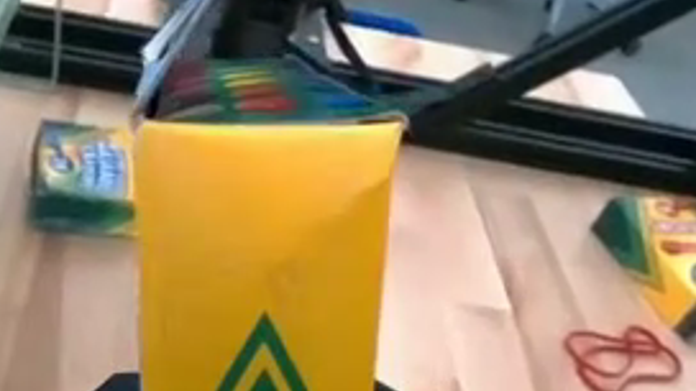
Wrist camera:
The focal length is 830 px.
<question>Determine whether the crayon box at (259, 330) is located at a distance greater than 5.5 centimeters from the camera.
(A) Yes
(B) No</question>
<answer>A</answer>
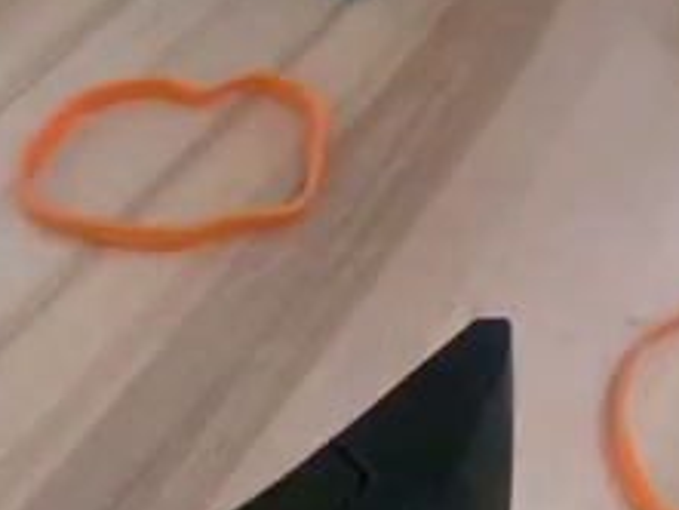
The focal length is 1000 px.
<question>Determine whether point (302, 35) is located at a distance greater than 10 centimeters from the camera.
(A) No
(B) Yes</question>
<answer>B</answer>
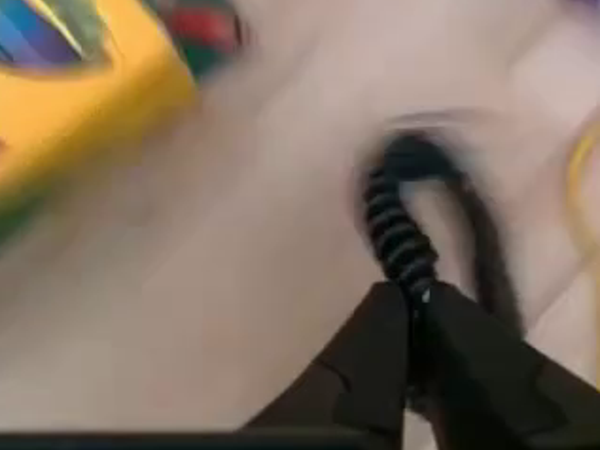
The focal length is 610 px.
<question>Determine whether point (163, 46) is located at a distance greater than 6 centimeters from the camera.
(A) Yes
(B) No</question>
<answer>A</answer>
